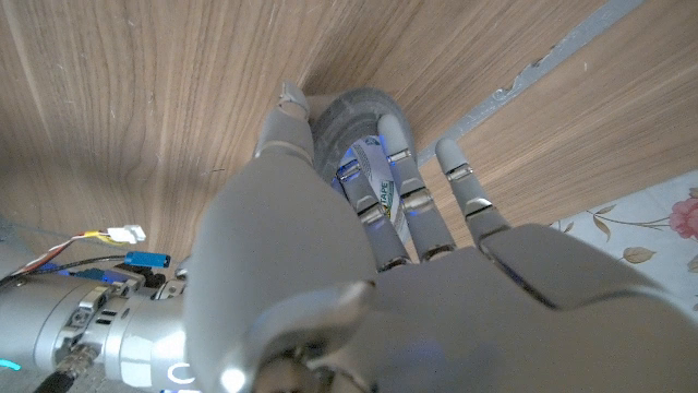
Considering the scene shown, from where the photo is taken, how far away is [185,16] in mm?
179

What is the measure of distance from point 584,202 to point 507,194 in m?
0.106

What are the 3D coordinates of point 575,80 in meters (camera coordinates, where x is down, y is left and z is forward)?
(-0.094, -0.193, 0.203)

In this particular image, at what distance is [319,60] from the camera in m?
0.199

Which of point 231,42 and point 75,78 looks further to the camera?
point 75,78

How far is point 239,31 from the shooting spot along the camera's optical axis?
185 millimetres

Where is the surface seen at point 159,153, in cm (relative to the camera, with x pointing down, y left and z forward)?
(-5.4, 22.0, 29.0)

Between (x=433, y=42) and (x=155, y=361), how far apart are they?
0.287m

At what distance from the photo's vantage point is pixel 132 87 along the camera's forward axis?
22.6 centimetres

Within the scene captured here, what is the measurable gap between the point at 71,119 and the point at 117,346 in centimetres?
23.9

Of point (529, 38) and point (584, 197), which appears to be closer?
point (529, 38)

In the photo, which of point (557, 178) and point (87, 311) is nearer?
point (87, 311)

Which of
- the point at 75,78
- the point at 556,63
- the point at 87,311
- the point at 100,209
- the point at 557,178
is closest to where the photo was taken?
the point at 87,311

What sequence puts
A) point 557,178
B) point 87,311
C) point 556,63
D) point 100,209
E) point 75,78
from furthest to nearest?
point 100,209 > point 557,178 > point 75,78 > point 556,63 > point 87,311

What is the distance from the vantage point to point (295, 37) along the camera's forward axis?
0.187 metres

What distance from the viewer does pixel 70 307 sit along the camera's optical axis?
16.1cm

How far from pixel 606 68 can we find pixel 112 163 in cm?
51.9

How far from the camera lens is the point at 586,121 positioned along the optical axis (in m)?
0.233

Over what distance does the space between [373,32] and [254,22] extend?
0.290ft

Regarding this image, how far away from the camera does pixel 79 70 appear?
0.703 ft

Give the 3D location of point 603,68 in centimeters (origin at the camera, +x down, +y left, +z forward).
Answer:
(-9.9, -20.8, 19.4)

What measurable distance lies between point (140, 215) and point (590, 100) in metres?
0.600

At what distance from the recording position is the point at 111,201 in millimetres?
375
